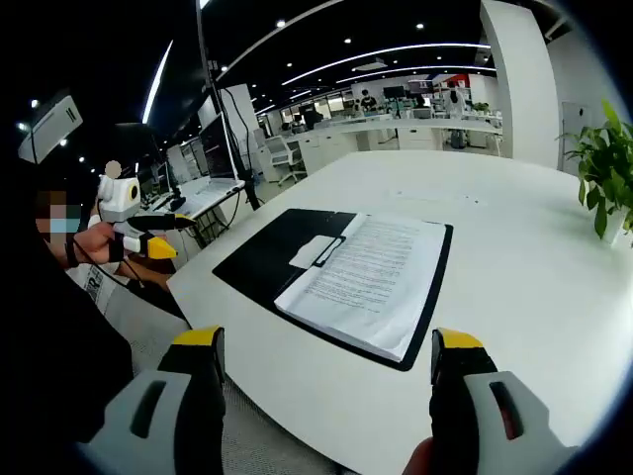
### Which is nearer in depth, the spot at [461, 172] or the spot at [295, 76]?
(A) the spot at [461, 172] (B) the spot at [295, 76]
(A) the spot at [461, 172]

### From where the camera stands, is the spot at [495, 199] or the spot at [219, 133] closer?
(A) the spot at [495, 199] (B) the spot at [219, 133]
(A) the spot at [495, 199]

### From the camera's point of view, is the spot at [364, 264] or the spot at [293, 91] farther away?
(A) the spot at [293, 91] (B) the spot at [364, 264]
(A) the spot at [293, 91]

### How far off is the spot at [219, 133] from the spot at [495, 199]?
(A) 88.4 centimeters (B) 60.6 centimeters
(A) 88.4 centimeters

